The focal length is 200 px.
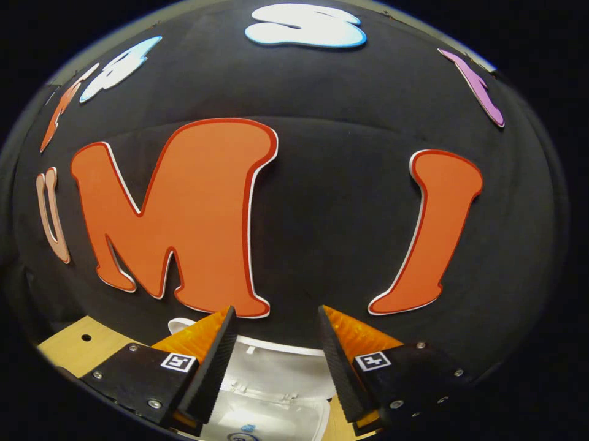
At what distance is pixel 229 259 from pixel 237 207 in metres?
0.066

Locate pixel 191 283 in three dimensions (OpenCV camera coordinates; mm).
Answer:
(-127, 90, 211)

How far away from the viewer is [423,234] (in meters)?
0.205

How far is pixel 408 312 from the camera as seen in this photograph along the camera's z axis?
24.9 centimetres

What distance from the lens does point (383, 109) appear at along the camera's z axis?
0.547 feet

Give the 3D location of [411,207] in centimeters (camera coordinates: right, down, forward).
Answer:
(13.4, -1.8, 19.6)

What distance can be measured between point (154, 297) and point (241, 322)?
14.2 cm

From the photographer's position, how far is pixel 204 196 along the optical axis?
0.177 meters

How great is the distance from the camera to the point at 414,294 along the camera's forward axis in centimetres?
23.3

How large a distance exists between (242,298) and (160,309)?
0.529 feet

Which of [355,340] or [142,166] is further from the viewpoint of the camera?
[142,166]

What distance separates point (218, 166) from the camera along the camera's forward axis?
170 mm

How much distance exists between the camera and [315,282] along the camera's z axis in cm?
21.8

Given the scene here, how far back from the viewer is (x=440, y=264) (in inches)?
8.67

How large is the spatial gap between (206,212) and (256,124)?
110mm

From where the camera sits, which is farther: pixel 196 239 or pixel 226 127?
pixel 196 239

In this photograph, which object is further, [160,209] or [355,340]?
[160,209]

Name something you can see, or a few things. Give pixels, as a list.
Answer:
- can (243, 433)
- open bin (268, 419)
- lid (280, 364)
